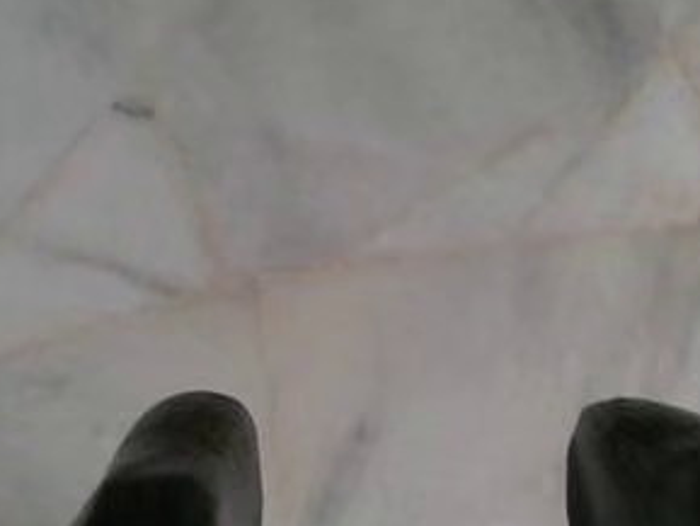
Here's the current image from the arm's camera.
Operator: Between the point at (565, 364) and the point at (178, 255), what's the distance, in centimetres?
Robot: My estimate is 29.0 cm.
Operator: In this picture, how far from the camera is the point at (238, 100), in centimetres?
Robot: Its depth is about 76.1 cm.
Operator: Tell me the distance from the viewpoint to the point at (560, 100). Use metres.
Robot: Around 0.767 m.
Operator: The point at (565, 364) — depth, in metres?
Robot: About 0.705 m.
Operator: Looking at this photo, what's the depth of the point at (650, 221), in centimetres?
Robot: It's 73.9 cm away.
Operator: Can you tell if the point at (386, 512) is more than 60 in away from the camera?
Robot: No.
